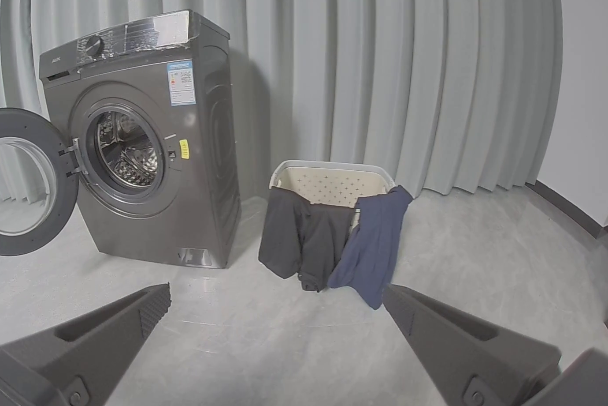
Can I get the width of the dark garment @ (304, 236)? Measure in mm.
I'd put it at 239 millimetres.
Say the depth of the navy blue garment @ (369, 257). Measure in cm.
Estimated at 59.7 centimetres.
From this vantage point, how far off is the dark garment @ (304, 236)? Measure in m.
Estimated at 0.636 metres.
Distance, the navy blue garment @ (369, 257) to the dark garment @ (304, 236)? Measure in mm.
It's about 197 millimetres.
